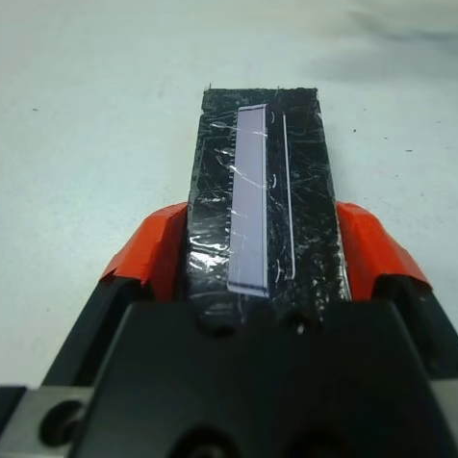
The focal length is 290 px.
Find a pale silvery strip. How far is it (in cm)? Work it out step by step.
Position in the image: (251, 199)
Edges: (232, 201), (265, 200)
Apparent size = sqrt((265 - 232)^2 + (201 - 200)^2) = 33 px
Actual size: about 1.4 cm
Depth = focal length * actual size / apparent size = 290 * 1.4 / 33 = 12.3 cm
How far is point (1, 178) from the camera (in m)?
0.145
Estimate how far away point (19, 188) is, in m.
0.143
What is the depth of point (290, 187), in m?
0.120
